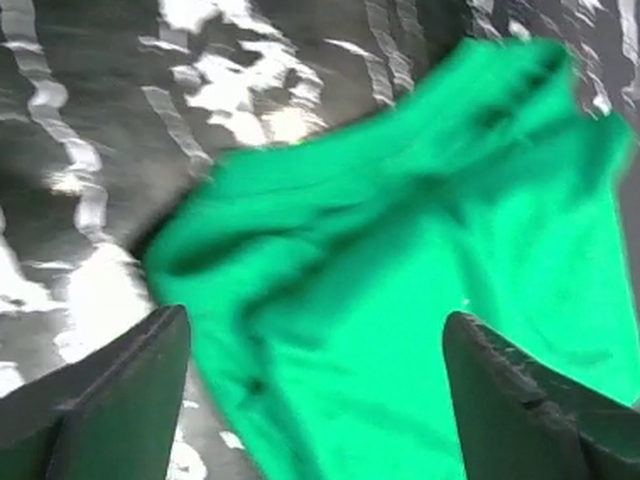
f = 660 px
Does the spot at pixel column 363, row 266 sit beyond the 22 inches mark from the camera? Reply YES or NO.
NO
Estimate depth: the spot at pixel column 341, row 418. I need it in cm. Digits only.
26.9
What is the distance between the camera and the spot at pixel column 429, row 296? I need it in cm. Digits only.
28.4
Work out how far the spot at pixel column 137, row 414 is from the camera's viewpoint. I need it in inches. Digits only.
4.4
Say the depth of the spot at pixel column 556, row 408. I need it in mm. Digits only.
92
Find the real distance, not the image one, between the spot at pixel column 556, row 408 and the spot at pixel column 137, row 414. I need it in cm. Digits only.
6.8
